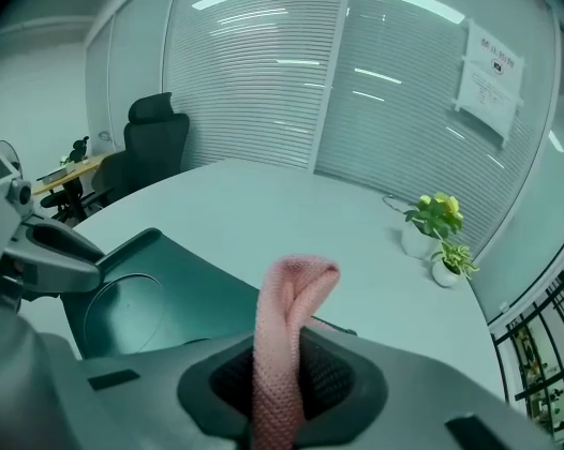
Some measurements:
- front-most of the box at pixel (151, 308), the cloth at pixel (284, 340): The cloth
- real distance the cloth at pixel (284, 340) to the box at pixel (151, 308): 11.4 centimetres
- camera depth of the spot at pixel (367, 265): 27.0 centimetres
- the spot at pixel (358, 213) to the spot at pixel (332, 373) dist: 45.2 centimetres
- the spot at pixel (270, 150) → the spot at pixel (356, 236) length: 63.4 centimetres
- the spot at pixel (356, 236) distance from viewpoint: 34.4 centimetres
